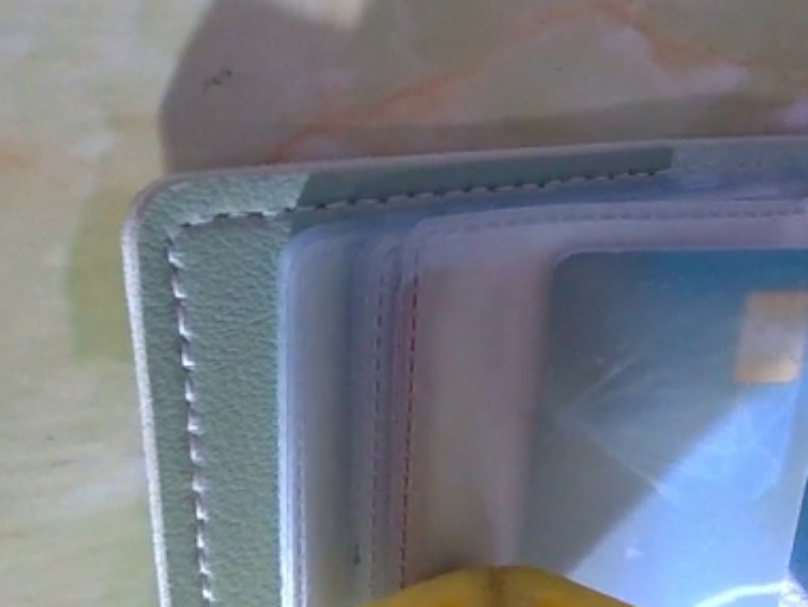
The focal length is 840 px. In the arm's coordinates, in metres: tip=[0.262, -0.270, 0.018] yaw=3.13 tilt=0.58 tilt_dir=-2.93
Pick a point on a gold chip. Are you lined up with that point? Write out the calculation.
Gold chip: pixel (774, 336)
Spot straight below the gripper: (494, 558)
Error right in the picture: about 0.031 m
Error up in the picture: about 0.023 m
Picture right, in the arm's axes = (cos(yaw), sin(yaw)) = (cos(3.13), sin(3.13)) = (-1.000, 0.012)
Picture up, in the arm's axes = (-sin(yaw), cos(yaw)) = (-0.012, -1.000)
Move = error right * picture right + error up * picture up = 0.031 * (-1.000, 0.012) + 0.023 * (-0.012, -1.000) = (-0.031, -0.023) m
New position = tip + move = (0.262, -0.270) + (-0.031, -0.023) = (0.231, -0.293) m
Distance to move = sqrt((-0.031)^2 + (-0.023)^2) = 0.039 m
Lined up (within 0.02 m)? 0.039 >= 0.02, so no
